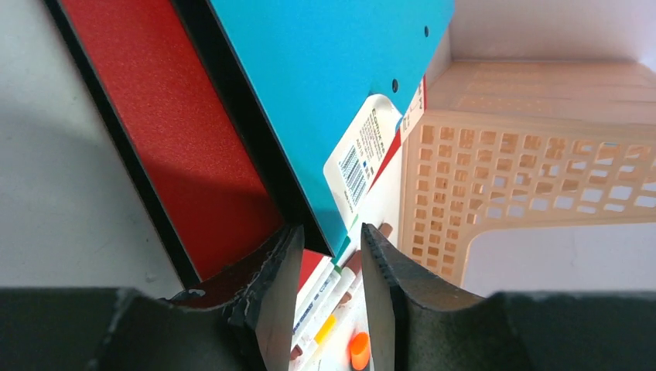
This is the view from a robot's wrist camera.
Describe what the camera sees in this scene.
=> Two dark gripper fingers reach in from the bottom of the view toward the lower end of a flat blue object. A flat red object with black edges lies to the left, and a beige container with a grid of holes is on the right. Several pen-like items and a small orange object are visible near and between the fingers.
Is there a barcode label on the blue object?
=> Yes, a white one.
Does the point at (338, 251) sit beyond the 60 mm mark from the camera?
=> Yes
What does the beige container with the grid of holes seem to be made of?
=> It seems to be made of plastic.
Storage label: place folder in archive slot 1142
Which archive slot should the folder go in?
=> Slot 1142
What's the camera's distance to the point located at (186, 154)?
=> 100 mm
